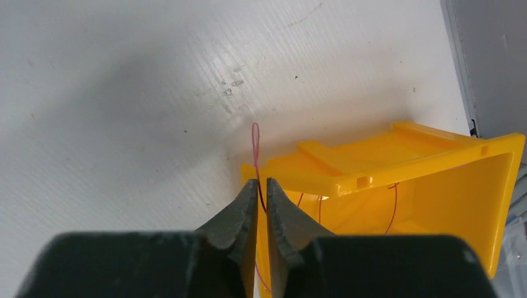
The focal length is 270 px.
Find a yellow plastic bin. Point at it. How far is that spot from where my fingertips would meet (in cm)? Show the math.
Where the fingertips would meet: pixel (258, 180), depth ≈ 14.9 cm
Yellow plastic bin: pixel (427, 167), depth ≈ 15.7 cm
Ahead = object depth − fingertip depth = 15.7 − 14.9 = 0.8 cm
Right of the fingertips ≈ 10.0 cm
Down from the fingertips ≈ -0.6 cm
Total distance = √(ahead² + right² + down²) = √(0.8² + 10.0² + (-0.6)²) = 10.0 cm
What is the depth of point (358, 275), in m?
0.029
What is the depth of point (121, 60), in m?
0.171
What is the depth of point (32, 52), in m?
0.157
